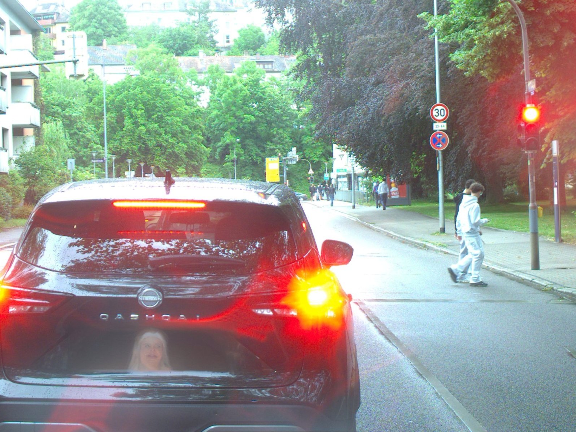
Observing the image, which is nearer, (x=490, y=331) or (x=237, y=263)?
(x=237, y=263)

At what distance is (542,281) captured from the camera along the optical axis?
21.4 m

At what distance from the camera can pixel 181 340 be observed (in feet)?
16.8

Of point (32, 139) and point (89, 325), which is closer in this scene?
point (89, 325)

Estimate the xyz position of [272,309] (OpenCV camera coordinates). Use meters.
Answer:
(-0.07, 0.39, 5.16)

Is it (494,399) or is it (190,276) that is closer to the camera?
(190,276)

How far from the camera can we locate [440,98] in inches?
1777

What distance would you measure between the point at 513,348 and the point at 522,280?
369 inches

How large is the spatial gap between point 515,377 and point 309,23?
53.8m

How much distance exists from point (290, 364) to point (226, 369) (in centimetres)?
27

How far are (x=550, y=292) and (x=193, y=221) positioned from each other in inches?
594

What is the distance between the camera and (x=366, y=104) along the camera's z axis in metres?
63.2

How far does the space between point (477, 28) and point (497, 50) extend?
103 inches

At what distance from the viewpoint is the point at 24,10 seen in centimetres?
6737

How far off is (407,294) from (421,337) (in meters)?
5.77

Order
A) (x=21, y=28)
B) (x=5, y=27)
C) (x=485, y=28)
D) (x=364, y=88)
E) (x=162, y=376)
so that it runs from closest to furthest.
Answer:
(x=162, y=376), (x=485, y=28), (x=5, y=27), (x=364, y=88), (x=21, y=28)

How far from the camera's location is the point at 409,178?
6923cm

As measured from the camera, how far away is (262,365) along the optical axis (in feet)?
17.1

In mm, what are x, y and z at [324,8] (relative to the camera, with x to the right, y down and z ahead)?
(1835, -10362, 61898)

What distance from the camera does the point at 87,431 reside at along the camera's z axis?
5.01 m

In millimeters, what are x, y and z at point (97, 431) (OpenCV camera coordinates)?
(-781, 874, 5037)

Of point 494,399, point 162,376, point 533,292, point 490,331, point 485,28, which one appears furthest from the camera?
point 485,28

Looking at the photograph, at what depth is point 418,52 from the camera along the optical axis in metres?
49.0
